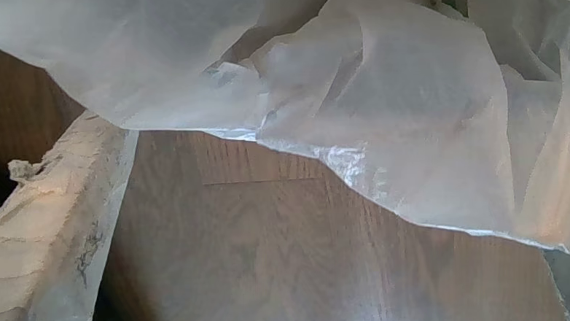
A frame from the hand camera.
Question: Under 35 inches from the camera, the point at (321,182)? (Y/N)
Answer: Y

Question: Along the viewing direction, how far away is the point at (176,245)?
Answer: 22.6 inches

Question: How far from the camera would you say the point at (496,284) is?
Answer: 20.8 inches

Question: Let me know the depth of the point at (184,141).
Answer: 19.4 inches

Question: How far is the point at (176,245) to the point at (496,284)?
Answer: 14.5 inches

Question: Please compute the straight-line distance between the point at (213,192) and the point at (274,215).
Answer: 2.8 inches

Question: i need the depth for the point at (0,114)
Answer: 19.7 inches

